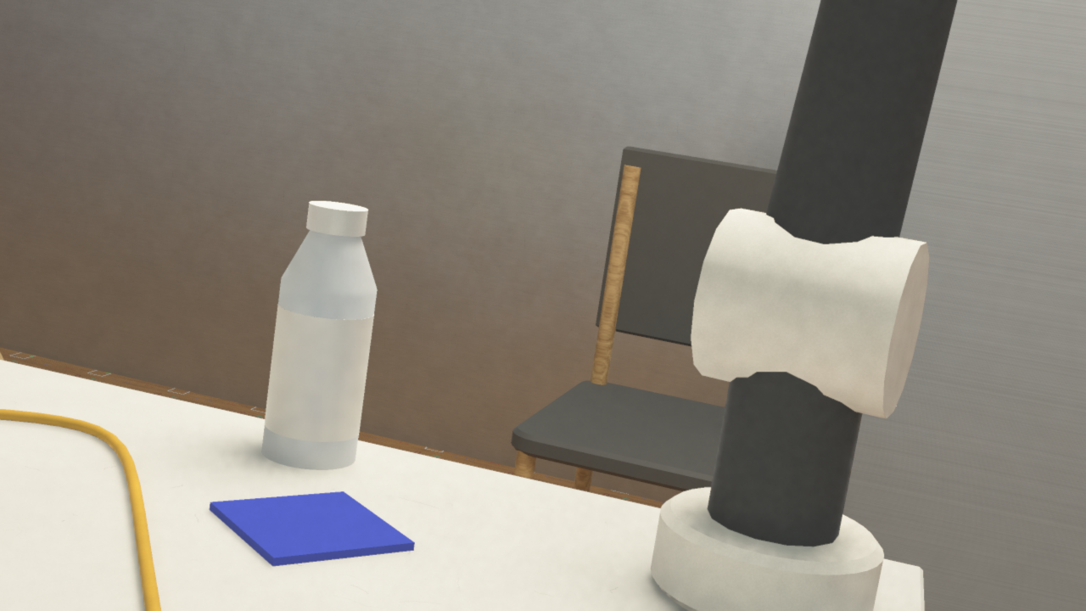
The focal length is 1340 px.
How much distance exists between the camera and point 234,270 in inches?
133.52

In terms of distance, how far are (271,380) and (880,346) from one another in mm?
316

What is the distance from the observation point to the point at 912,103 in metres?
0.563

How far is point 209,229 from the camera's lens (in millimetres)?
3397

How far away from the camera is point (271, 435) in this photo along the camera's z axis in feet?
2.251

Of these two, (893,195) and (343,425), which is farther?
(343,425)

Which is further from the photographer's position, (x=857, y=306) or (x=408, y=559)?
(x=408, y=559)

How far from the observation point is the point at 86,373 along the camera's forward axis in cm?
349.6

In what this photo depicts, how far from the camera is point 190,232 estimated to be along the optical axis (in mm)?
3415

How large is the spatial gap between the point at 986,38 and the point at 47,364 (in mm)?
2551

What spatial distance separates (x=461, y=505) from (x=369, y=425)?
2.710m

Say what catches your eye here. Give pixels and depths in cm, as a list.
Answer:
- tile (310, 528): 59.1 cm

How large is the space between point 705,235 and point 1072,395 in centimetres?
61.5

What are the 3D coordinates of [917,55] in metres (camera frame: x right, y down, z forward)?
(0.158, -0.105, 0.563)

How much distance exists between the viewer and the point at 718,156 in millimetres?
3002

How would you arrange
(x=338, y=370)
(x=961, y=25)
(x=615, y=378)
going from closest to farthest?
(x=338, y=370) < (x=961, y=25) < (x=615, y=378)

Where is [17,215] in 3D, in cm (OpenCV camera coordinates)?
(-140.1, -24.1, 355.9)

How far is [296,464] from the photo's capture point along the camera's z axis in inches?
26.82
